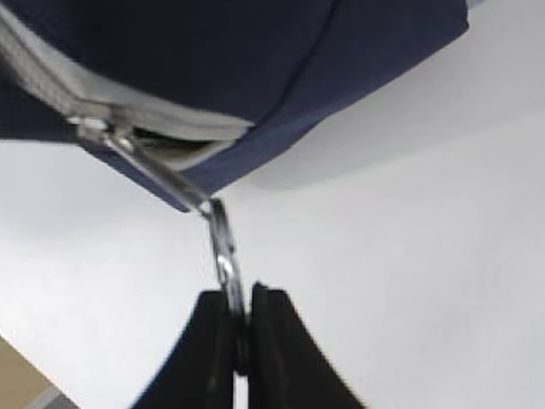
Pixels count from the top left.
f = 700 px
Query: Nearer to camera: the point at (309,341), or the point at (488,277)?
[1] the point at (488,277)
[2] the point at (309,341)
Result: [2]
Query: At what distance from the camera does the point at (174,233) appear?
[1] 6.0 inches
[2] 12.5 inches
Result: [2]
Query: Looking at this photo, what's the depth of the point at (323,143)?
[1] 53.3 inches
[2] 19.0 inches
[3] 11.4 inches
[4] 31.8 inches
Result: [3]
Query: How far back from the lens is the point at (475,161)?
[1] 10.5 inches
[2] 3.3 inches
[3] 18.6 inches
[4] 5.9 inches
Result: [1]
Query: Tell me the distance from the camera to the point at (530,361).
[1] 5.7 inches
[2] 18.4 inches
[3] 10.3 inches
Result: [3]
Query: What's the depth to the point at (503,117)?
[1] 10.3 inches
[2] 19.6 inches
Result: [1]
